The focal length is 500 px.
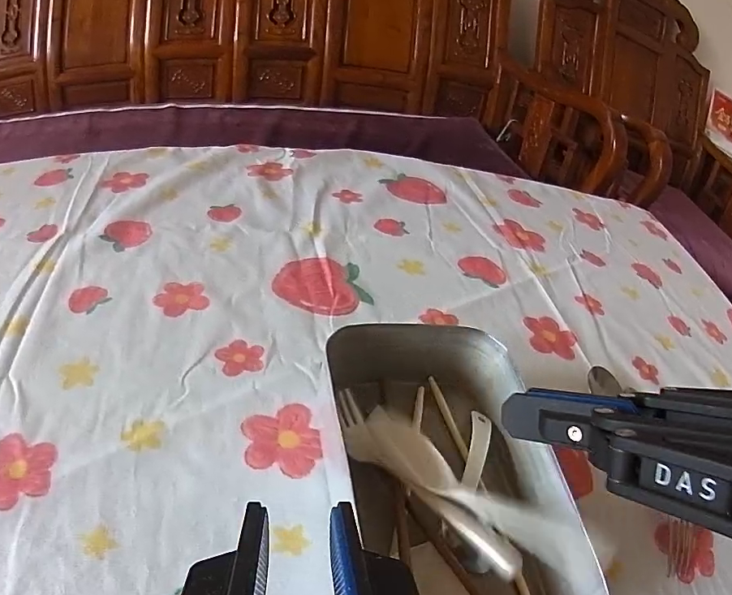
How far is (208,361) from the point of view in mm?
330

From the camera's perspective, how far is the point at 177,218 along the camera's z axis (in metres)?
0.470

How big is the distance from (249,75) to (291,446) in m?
1.104

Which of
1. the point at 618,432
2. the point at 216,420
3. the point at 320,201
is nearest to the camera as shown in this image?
the point at 618,432

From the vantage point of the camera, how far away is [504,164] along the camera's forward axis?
1.084 metres

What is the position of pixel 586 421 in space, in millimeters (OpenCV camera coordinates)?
(82, 42, 167)

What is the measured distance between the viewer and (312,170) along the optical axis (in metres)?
0.597

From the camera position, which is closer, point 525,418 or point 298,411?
point 525,418

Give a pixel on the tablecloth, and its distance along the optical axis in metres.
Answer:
[58, 368], 0.299 metres

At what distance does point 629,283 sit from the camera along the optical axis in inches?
21.89

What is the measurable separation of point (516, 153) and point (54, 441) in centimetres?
114.1

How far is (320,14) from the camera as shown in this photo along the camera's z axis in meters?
1.112

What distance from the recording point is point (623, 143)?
795 millimetres

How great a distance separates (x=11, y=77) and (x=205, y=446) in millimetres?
1282

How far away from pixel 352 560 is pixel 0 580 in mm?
226

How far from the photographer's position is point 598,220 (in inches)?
26.92

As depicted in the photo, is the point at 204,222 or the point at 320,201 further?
the point at 320,201

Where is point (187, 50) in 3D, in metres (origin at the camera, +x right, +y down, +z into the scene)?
(-0.411, -0.634, 1.080)

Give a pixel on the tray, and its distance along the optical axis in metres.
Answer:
(503, 360), 0.315 metres
